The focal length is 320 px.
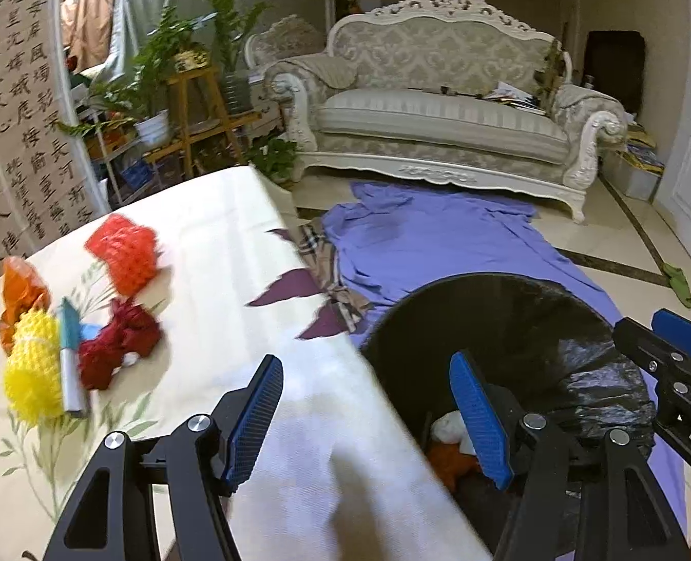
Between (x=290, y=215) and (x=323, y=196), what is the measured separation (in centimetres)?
113.7

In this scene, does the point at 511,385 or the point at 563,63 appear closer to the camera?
the point at 511,385

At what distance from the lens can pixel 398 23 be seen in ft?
5.04

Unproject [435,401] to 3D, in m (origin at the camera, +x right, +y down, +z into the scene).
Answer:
(0.099, 0.136, 0.324)

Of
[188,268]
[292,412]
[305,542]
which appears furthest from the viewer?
[188,268]

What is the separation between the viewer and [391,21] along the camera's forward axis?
1.56 m

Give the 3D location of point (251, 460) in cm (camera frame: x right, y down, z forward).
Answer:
(-2.8, 5.2, 7.8)

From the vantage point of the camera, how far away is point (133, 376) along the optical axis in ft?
0.51

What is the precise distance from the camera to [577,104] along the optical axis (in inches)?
40.24

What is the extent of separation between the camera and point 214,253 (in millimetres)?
235

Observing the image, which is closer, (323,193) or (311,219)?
(311,219)

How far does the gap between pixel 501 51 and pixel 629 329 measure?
6.871 feet

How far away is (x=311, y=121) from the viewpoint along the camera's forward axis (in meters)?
1.49

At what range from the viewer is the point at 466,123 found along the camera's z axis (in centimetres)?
122.3

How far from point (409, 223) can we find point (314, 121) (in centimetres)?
73.9

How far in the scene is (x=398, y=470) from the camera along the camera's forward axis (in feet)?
0.38

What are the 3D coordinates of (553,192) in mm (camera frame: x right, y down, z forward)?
(1033, -444, 1281)

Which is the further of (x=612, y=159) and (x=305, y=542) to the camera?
(x=612, y=159)

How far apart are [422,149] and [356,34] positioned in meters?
1.08

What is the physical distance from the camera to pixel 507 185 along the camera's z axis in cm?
135.2

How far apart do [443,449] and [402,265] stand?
2.898ft

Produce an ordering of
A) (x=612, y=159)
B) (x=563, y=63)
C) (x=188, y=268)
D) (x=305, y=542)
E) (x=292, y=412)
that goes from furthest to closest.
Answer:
(x=612, y=159)
(x=563, y=63)
(x=188, y=268)
(x=292, y=412)
(x=305, y=542)

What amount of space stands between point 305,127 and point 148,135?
2.672 feet
